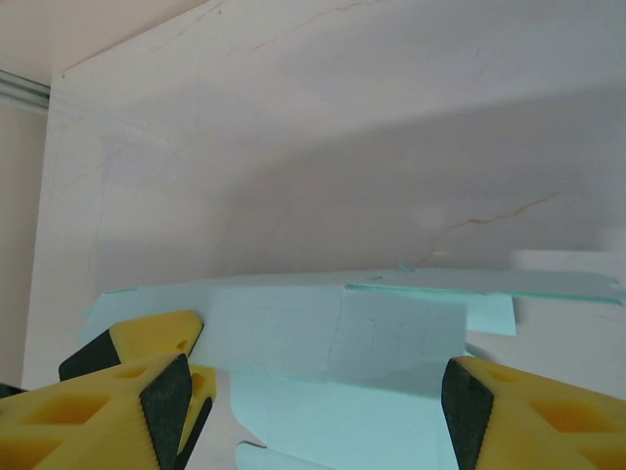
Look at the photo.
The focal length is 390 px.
The lateral offset of the faint hairline scratch seen at (435, 247) from the gripper fingertips is 0.077 metres to the right.
